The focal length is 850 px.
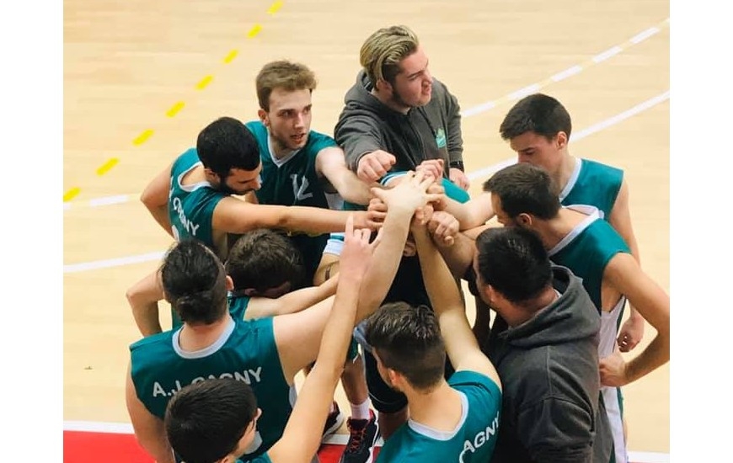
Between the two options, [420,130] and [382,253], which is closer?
[382,253]

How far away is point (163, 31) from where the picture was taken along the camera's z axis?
372 inches

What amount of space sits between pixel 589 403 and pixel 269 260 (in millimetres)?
1264

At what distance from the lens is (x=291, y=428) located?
2.54m

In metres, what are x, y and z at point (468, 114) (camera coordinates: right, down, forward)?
(0.93, -1.06, 7.66)

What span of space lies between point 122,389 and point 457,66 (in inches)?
197

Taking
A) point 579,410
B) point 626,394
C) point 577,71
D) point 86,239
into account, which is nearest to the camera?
point 579,410

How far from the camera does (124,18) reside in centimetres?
979

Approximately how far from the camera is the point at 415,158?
11.9 ft

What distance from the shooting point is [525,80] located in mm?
8125

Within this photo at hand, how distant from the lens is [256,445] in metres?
2.95

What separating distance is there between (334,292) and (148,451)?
2.98ft

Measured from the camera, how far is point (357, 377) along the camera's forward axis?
4.27m

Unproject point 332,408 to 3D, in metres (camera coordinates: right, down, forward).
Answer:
(-0.18, 0.93, 4.46)

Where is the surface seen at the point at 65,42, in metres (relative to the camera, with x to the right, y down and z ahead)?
(-3.31, -2.08, 9.30)

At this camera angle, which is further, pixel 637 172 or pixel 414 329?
pixel 637 172

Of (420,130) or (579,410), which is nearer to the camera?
(579,410)

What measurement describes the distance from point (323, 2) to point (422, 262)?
7.63 m

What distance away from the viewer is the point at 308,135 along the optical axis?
376 centimetres

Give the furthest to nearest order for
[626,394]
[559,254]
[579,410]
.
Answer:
[626,394]
[559,254]
[579,410]

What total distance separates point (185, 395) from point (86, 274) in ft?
12.7

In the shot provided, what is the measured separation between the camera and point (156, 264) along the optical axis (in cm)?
599

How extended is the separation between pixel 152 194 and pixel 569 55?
5725mm
